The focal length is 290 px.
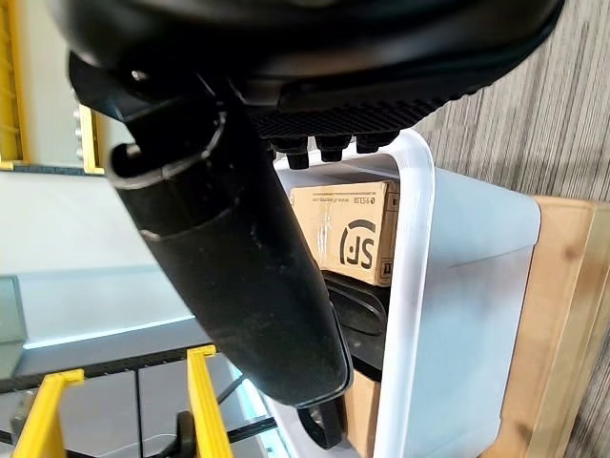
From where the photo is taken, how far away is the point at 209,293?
0.063 metres

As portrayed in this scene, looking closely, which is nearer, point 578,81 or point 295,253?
point 295,253

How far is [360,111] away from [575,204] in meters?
0.482

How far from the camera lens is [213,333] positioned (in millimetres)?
69

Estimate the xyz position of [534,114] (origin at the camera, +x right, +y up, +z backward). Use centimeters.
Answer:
(45.5, 24.4, -56.8)

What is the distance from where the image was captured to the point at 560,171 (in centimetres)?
53.3

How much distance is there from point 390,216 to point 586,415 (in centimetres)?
43.7

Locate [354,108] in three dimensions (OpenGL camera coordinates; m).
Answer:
(0.012, 0.031, -0.069)

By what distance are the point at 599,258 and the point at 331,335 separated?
0.497m

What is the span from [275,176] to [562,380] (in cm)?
56.2

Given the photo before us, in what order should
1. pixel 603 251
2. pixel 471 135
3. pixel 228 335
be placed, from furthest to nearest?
pixel 471 135
pixel 603 251
pixel 228 335

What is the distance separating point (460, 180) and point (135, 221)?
32.1cm

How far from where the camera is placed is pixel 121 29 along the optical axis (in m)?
0.044

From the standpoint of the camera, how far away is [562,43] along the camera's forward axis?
0.520 meters

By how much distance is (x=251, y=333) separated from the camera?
7.0cm

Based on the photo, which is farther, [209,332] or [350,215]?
[350,215]

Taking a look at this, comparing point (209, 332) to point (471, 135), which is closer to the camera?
point (209, 332)

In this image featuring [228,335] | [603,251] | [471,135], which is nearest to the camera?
[228,335]

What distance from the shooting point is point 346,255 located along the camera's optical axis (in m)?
0.456

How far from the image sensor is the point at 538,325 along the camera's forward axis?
41.0cm

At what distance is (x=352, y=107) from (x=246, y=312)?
0.054 meters

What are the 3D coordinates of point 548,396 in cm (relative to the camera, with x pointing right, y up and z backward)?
(35.8, -23.2, -41.9)

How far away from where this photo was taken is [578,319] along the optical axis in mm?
399
